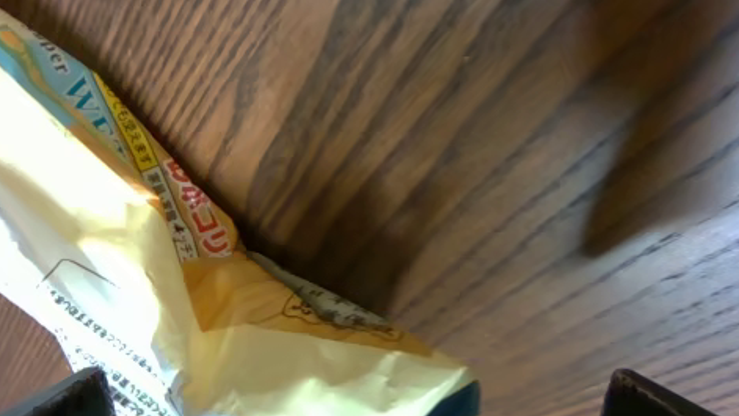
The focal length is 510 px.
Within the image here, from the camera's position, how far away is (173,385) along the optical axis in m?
0.105

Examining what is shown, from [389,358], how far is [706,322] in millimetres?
71

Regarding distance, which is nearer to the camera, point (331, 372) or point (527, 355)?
point (331, 372)

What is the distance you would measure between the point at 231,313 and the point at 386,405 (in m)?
0.040

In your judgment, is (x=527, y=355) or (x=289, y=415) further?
(x=527, y=355)

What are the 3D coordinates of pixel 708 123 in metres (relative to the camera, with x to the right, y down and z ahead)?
(0.060, -0.015, 0.092)

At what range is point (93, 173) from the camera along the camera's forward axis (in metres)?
0.115

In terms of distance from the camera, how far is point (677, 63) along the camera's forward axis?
0.088 metres

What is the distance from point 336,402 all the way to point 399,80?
0.217 feet

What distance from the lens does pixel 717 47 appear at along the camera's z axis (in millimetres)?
85

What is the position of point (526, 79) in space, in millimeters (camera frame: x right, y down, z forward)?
(30, -25, 98)

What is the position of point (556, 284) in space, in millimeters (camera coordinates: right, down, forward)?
(44, 18, 120)

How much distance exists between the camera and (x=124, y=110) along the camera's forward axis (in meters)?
0.129

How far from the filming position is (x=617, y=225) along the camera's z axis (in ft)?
0.353

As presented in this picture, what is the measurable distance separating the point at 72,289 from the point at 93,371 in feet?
0.110

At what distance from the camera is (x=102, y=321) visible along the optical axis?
0.376ft

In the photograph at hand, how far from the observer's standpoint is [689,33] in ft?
0.280

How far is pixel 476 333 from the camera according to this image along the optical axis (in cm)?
13.7

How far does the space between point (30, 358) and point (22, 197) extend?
0.580ft

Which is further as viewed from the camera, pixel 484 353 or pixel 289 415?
pixel 484 353

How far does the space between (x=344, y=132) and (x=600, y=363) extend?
0.281ft
